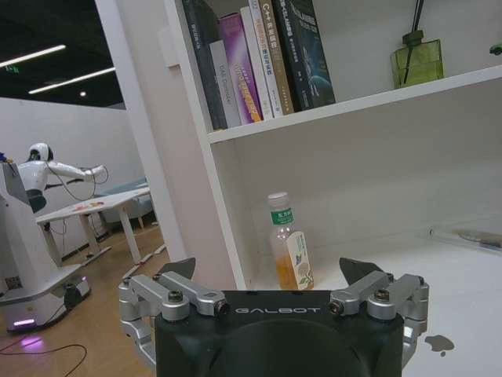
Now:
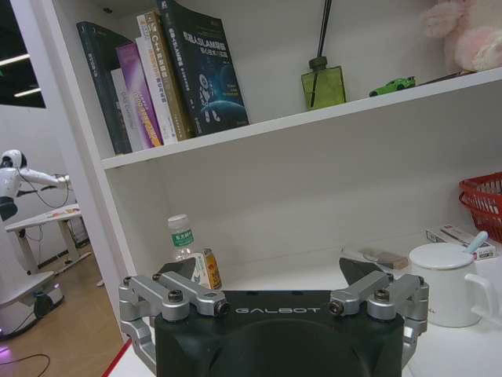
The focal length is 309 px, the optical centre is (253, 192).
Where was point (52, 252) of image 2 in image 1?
[72, 246]
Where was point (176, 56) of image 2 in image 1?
[286, 26]
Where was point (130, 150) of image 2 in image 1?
[227, 126]
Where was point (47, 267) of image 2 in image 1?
[69, 260]
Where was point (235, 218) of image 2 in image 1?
[314, 201]
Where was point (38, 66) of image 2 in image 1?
[115, 45]
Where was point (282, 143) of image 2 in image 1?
[367, 122]
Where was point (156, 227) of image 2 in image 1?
[241, 208]
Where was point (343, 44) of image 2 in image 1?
[438, 18]
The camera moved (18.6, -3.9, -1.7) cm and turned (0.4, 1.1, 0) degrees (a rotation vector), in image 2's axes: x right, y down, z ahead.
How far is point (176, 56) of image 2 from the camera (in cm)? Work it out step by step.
Same point in image 1: (286, 26)
Lens distortion: small
Corrected for the turn = (286, 26) rotated by (-0.4, -1.1, 0) degrees = (280, 29)
Parallax in x = 280 - 176 = 104 px
Pixels from centre = 280 - 253 = 27 px
Depth = (focal length × move right - pixels from centre × move ahead) / parallax = (309 × 18.6 - 27 × (-1.7)) / 104 = (5747.4 - (-45.9)) / 104 = 5793.3 / 104 = 55.7 cm
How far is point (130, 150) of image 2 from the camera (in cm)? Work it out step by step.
Same point in image 1: (227, 126)
Lens distortion: small
Corrected for the turn = (227, 126) rotated by (-0.4, -1.1, 0) degrees = (221, 128)
Parallax in x = 221 - 130 = 91 px
Pixels from centre = 221 - 253 = -32 px
Depth = (focal length × move right - pixels from centre × move ahead) / parallax = (309 × 18.6 - (-32) × (-1.7)) / 91 = (5747.4 - 54.4) / 91 = 5693 / 91 = 62.6 cm
